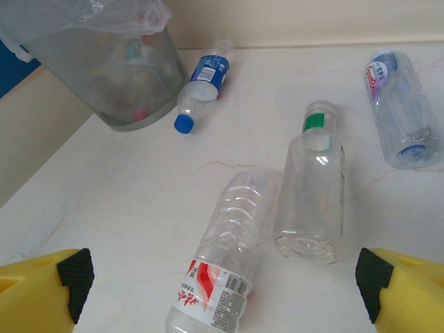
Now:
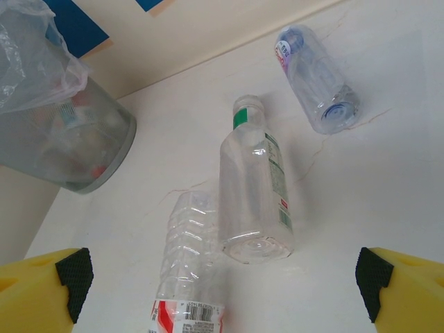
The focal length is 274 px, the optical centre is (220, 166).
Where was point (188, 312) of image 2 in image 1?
[229, 282]
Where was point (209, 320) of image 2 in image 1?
[242, 295]
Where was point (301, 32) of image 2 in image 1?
[400, 60]
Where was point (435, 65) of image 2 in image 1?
out of view
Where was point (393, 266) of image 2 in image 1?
on the gripper
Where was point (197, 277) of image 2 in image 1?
[243, 253]
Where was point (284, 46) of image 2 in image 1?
[380, 68]
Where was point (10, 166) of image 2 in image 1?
[63, 79]
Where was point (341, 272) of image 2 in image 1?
hidden
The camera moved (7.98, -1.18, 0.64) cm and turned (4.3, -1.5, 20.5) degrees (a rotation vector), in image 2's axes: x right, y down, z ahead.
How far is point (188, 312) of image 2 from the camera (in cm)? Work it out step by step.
In image 1: (229, 282)
Lens distortion: small
With the camera's turn undone = (229, 282) rotated by (-4.3, 1.5, -20.5) degrees = (282, 295)
Parallax in x = 282 - 188 = 94 px
Pixels from centre = 282 - 220 = 62 px
Depth = (focal length * move right - pixels from centre * move ahead) / parallax = (274 * 7.98 - 62 * 0.64) / 94 = (2186.52 - 39.68) / 94 = 2146.84 / 94 = 22.8 cm
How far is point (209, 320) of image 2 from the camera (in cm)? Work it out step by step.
In image 1: (242, 295)
Lens distortion: small
With the camera's turn undone = (242, 295) rotated by (-4.3, 1.5, -20.5) degrees = (300, 303)
Parallax in x = 300 - 209 = 91 px
Pixels from centre = 300 - 220 = 80 px
Depth = (focal length * move right - pixels from centre * move ahead) / parallax = (274 * 7.98 - 80 * 0.64) / 91 = (2186.52 - 51.2) / 91 = 2135.32 / 91 = 23.5 cm
